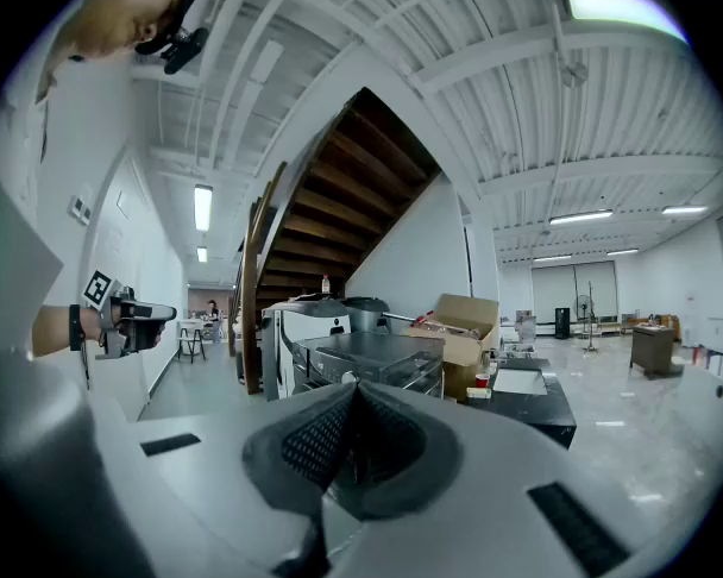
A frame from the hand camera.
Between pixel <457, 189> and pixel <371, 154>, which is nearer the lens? Pixel <371, 154>
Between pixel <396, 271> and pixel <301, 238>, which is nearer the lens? Pixel <301, 238>
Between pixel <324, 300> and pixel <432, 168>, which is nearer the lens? Pixel <324, 300>
